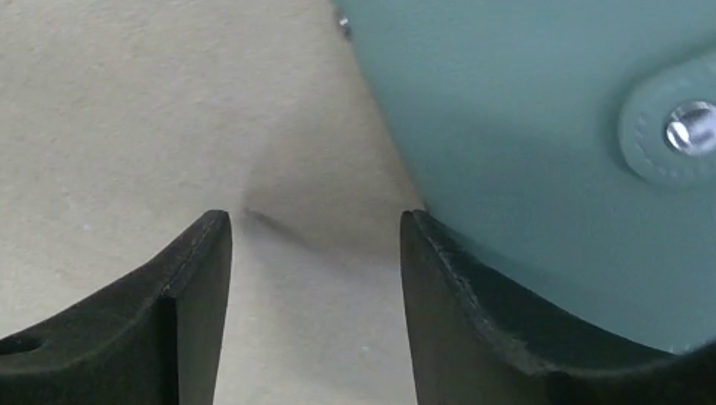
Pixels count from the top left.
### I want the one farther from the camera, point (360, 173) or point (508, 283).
point (360, 173)

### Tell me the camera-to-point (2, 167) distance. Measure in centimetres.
16.4 cm

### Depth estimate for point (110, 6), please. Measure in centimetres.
14.1 cm

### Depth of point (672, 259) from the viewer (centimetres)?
13.8 cm

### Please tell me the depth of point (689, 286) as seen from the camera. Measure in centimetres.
14.1 cm

